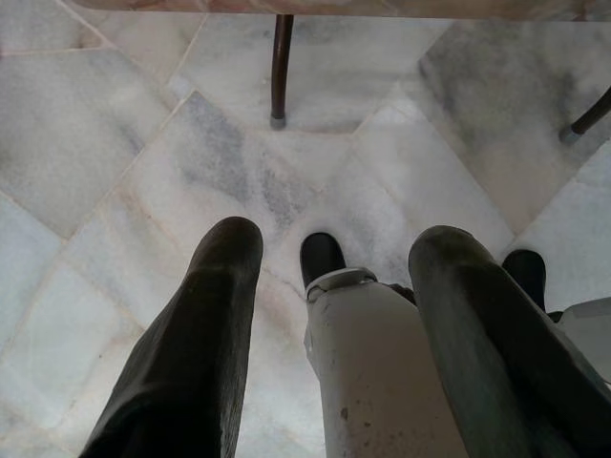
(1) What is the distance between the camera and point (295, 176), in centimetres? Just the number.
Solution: 61.3
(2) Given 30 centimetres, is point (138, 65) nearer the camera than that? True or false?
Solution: False.
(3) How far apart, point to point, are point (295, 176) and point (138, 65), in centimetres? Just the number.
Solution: 30.6
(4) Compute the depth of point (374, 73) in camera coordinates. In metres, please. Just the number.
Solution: 0.611
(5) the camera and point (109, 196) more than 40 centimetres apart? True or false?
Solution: True.
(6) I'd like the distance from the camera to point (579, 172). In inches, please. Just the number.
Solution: 23.9
